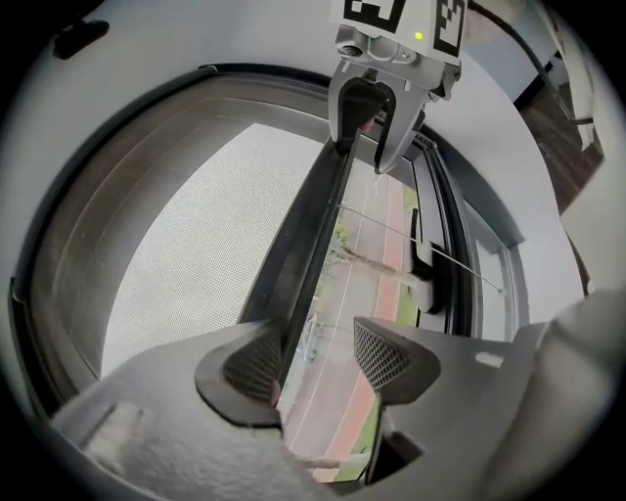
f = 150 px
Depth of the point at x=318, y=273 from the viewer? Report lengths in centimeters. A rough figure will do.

Looks like 12 cm.

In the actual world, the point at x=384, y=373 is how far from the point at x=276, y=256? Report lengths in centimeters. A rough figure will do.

roughly 12 cm

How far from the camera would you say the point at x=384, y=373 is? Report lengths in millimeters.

81 mm.

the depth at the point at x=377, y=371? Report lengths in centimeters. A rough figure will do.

Looks like 9 cm.

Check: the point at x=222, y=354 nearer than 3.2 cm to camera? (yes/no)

No

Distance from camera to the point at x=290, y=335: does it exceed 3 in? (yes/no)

Yes

